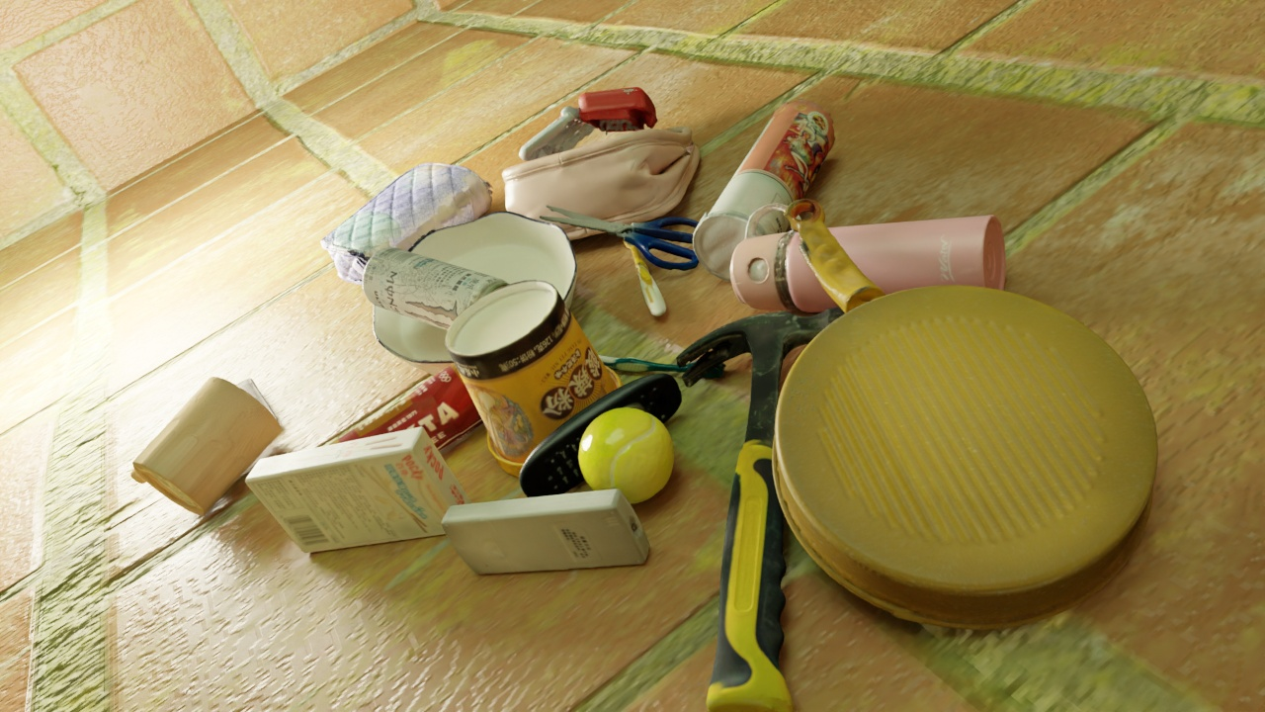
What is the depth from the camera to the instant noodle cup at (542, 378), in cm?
70.2
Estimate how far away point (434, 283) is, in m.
0.78
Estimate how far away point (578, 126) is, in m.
1.02
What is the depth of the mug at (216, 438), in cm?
86.2
